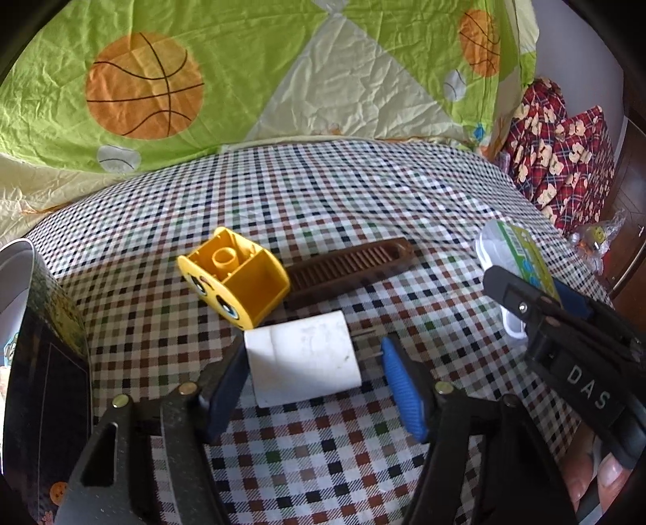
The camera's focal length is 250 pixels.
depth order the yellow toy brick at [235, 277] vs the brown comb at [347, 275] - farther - the brown comb
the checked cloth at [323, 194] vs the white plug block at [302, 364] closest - the white plug block
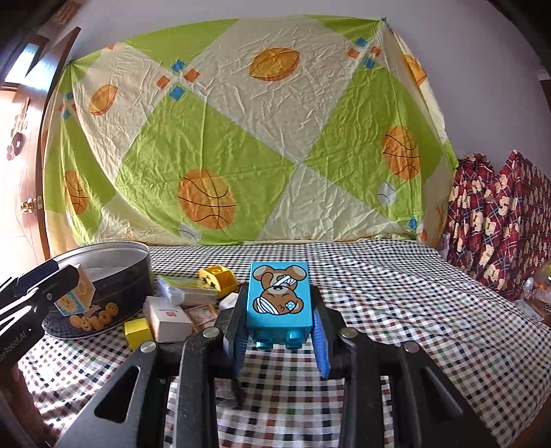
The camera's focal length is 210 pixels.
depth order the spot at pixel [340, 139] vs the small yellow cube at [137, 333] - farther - the spot at pixel [340, 139]
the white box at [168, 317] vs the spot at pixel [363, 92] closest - the white box at [168, 317]
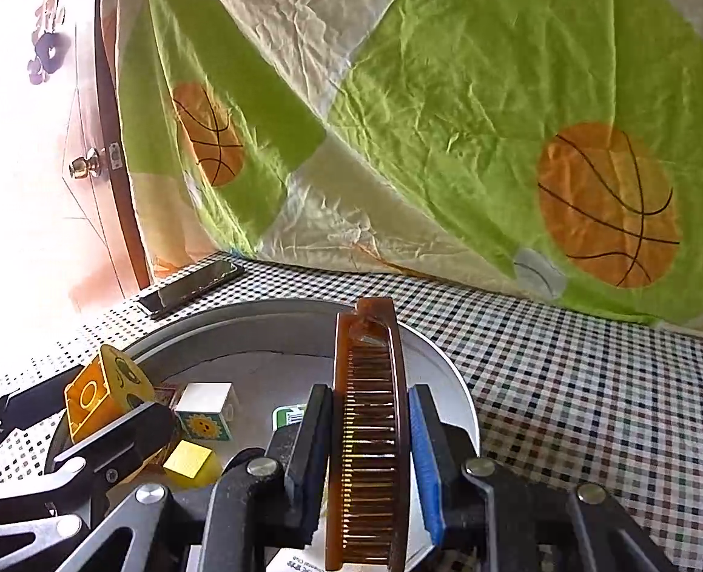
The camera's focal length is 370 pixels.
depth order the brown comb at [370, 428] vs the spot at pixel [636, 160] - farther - the spot at pixel [636, 160]
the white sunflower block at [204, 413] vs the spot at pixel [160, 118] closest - the white sunflower block at [204, 413]
